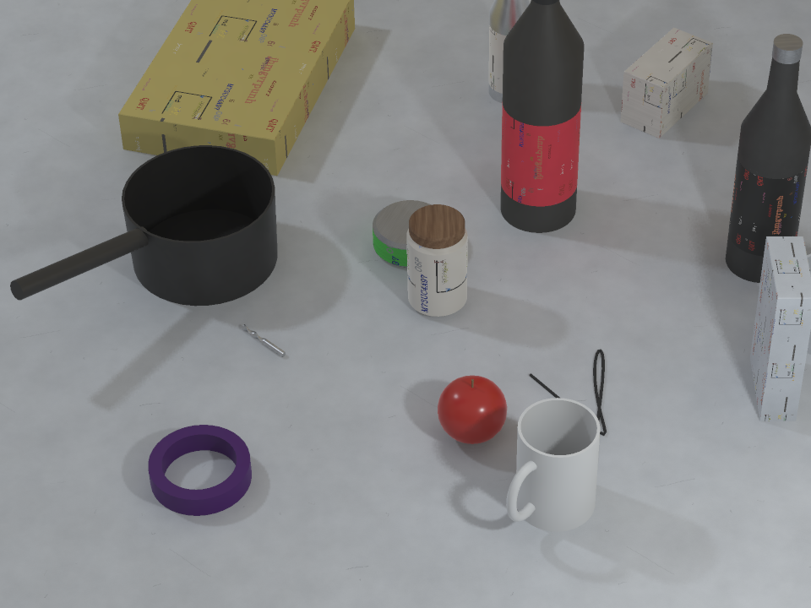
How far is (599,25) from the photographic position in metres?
2.656

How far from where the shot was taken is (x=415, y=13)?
268.3 cm

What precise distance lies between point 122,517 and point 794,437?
0.692m

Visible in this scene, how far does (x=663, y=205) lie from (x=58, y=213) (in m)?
0.708

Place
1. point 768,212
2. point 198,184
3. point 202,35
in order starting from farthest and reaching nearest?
1. point 202,35
2. point 198,184
3. point 768,212

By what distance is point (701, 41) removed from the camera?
2.494 m

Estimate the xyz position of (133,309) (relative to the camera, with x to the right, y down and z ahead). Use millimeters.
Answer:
(-303, 6, 2273)

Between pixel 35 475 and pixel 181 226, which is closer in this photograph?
pixel 35 475

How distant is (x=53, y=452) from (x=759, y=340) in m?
0.741

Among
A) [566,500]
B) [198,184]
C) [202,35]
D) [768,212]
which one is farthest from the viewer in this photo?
[202,35]

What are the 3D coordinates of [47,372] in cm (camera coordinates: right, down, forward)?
(-38.5, 7.4, 220.2)

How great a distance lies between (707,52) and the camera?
249.1cm

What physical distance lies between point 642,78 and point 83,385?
2.508 feet

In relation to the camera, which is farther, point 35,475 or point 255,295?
point 255,295

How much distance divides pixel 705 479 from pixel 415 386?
32.5cm

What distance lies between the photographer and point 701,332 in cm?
223.0

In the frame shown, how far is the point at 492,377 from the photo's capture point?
7.169 ft

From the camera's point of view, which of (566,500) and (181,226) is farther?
(181,226)

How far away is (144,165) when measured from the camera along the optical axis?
230.9 cm

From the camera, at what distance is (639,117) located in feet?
8.136

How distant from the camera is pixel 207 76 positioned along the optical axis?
2497 millimetres

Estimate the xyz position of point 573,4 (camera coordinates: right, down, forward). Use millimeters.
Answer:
(221, -394, 2692)

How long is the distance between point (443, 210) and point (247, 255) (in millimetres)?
223
